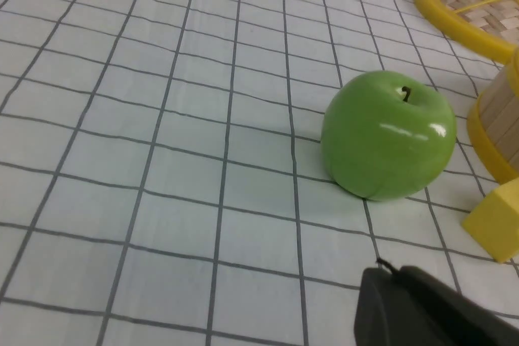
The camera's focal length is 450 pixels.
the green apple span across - 7.7 centimetres.
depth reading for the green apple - 26.0 centimetres.
